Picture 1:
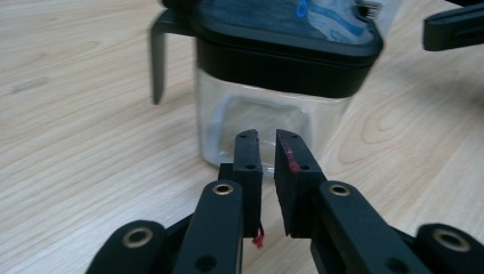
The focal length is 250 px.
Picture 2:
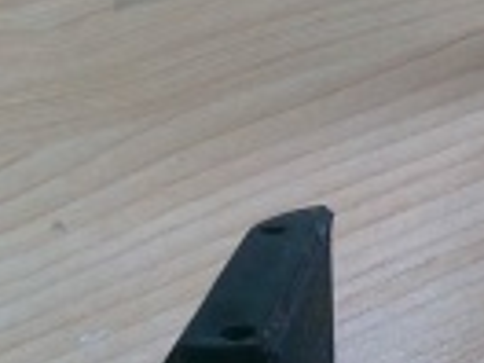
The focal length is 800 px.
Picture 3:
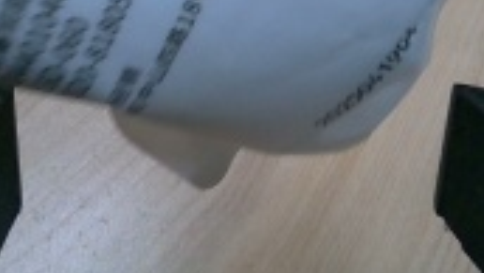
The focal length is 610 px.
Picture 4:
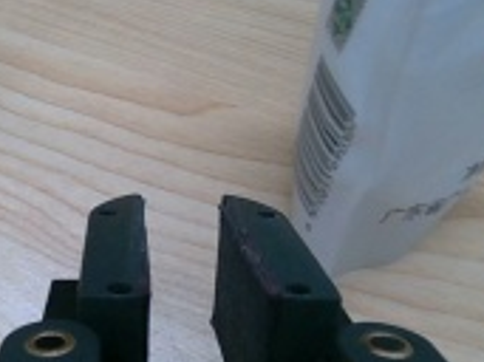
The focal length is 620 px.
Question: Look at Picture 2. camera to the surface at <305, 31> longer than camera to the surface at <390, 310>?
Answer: yes

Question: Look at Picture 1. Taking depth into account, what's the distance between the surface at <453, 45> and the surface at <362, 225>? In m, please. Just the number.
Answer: 0.216

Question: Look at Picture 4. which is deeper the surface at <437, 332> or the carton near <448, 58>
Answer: surface at <437, 332>

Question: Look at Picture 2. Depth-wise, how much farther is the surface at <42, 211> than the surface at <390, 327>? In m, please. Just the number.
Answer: 0.030

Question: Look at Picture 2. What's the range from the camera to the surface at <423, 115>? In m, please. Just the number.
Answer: 0.195

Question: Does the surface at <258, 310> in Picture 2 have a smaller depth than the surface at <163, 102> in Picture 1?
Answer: yes

